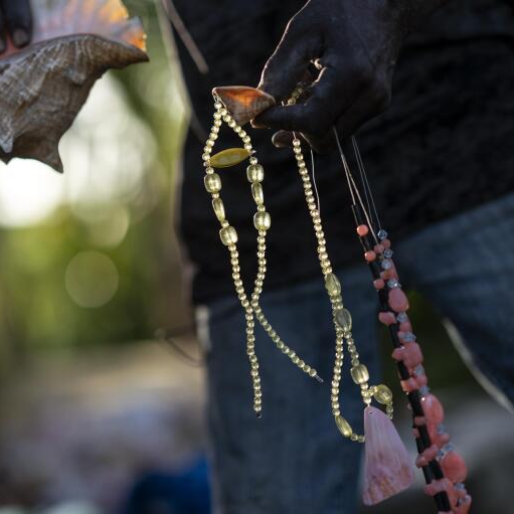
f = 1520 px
The span of the pink shell pendant from edge to edge is 1.2 inches.
From the look of it, the pink shell pendant is 42.8 inches from the camera.
The physical length of the pink shell pendant comes to roughly 2.5 inches.
